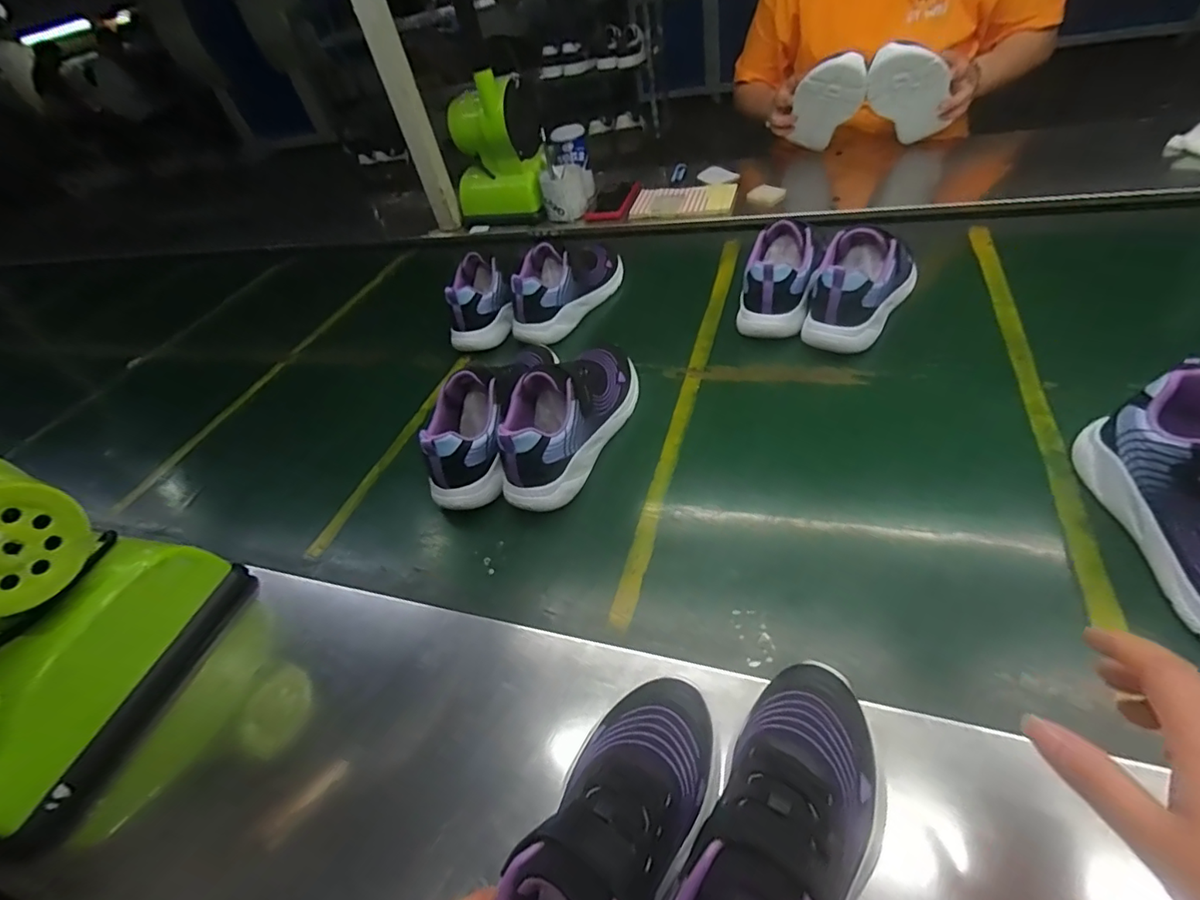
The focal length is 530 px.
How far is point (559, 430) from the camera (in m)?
0.56
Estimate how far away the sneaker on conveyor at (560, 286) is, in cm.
80.6
